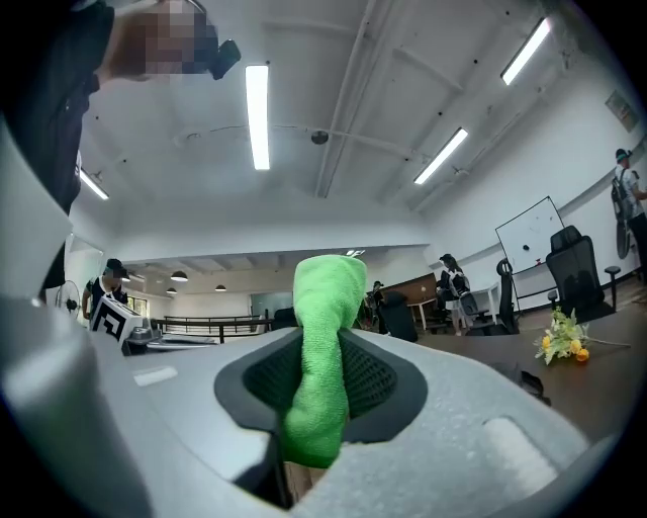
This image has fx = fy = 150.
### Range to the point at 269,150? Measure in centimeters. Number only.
148

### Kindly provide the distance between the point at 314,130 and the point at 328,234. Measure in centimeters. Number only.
176

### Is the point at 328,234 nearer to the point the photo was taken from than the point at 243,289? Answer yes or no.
yes

